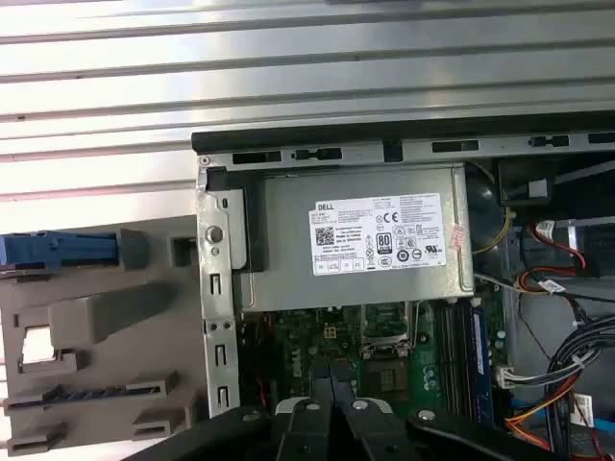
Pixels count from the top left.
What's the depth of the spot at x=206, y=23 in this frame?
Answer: 38.8 centimeters
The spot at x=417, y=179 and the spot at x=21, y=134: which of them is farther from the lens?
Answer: The spot at x=21, y=134
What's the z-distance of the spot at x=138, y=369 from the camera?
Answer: 36.3 centimeters
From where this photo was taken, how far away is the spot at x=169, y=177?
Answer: 38.0 centimeters
